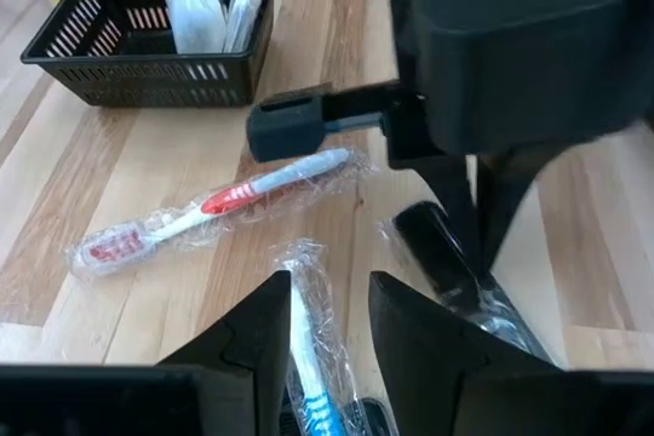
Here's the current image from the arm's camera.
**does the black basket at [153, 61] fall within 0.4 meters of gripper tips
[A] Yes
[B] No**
[A]

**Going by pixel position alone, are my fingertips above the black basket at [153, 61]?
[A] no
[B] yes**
[A]

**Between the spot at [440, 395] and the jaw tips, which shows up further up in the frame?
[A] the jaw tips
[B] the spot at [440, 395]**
[A]

